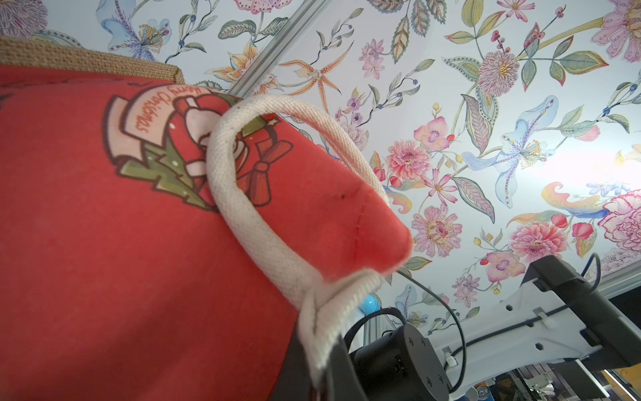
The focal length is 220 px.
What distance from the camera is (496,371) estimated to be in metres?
0.234

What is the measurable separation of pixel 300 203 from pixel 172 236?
2.38 inches

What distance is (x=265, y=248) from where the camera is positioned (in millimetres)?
107

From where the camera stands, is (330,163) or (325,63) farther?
(325,63)

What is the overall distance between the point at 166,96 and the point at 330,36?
649mm

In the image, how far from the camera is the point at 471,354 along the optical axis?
9.54 inches

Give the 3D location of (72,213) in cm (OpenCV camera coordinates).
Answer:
(-8.8, 0.6, 8.1)

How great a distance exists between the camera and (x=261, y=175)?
13.0 centimetres

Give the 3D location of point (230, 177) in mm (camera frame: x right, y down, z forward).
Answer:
(-47, -9, 120)

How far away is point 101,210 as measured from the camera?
0.085 metres

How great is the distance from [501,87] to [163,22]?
787mm

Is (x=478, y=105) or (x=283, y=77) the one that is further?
(x=283, y=77)

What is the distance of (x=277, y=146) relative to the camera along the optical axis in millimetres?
138

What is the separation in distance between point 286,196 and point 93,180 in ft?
0.262

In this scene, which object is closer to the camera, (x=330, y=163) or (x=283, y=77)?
(x=330, y=163)

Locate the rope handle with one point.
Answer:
[242,209]

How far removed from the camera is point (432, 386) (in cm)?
18.1

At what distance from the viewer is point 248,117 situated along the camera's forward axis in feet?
0.443
